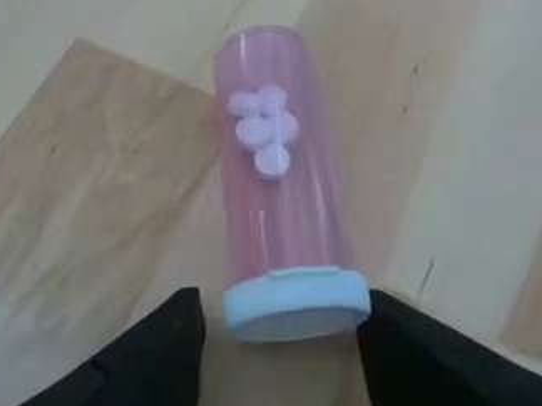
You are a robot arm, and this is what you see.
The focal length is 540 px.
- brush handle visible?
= no
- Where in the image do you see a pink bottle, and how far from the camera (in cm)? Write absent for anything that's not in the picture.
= [276, 181], 10.6cm
